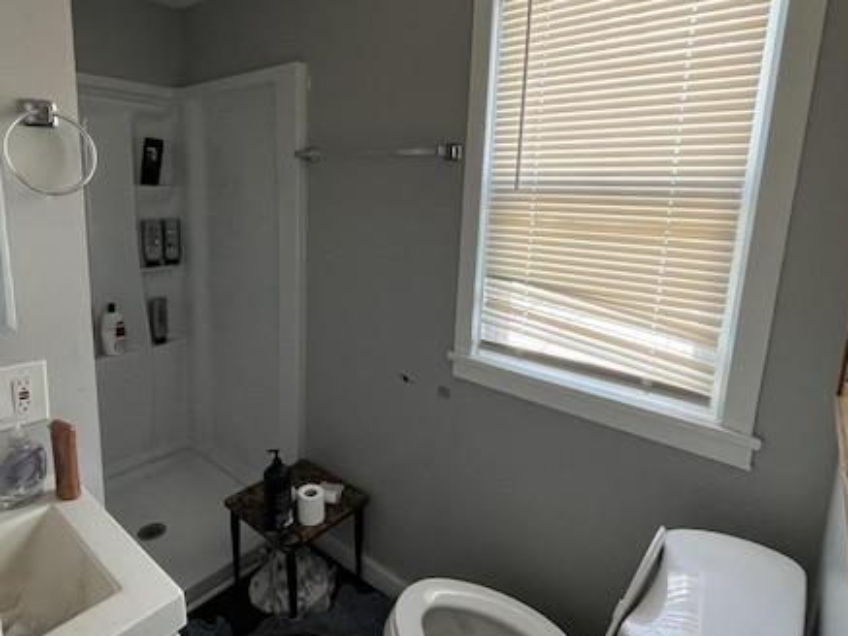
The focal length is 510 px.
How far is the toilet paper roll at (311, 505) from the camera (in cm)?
173.0
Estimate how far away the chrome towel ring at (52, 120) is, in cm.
107.0
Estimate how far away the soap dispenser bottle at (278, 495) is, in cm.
171.6
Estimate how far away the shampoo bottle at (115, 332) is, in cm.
239.8
